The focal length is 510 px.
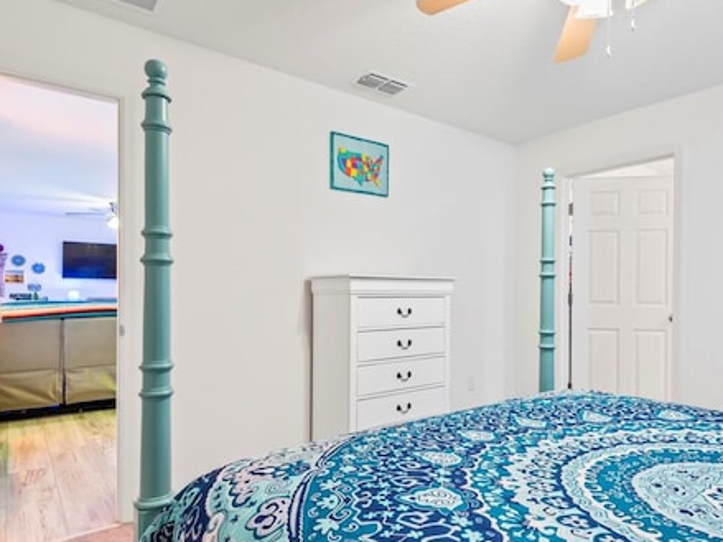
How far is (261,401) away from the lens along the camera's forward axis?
270 centimetres

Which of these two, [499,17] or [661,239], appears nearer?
[499,17]

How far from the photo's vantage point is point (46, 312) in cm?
432

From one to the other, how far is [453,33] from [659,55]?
1.08m

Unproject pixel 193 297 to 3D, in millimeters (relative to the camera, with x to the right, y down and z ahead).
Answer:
(-807, 132, 2504)

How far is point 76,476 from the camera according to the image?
288 centimetres

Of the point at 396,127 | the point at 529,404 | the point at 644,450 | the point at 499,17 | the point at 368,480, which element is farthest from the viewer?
the point at 396,127

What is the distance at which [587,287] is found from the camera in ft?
12.3

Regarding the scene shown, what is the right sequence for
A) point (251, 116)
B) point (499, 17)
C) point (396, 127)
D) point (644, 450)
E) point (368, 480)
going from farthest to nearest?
point (396, 127) > point (251, 116) > point (499, 17) > point (644, 450) > point (368, 480)

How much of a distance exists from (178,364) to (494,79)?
225 centimetres

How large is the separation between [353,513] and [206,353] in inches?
77.3

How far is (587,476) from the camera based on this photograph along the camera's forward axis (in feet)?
2.80

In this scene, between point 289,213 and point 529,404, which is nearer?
point 529,404

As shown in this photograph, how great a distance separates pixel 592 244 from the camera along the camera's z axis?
12.4ft

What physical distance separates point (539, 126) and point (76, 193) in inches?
234

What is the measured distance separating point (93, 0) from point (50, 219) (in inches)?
314

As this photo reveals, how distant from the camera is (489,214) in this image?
3.87m

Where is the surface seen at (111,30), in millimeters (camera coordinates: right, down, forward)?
(-1095, -1052, 2350)

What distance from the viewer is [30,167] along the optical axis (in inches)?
218

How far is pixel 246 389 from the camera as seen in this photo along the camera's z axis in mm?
2653

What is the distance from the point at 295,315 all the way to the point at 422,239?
3.60 feet

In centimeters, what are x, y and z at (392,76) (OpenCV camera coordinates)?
(18, -107, 285)

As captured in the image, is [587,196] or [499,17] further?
[587,196]
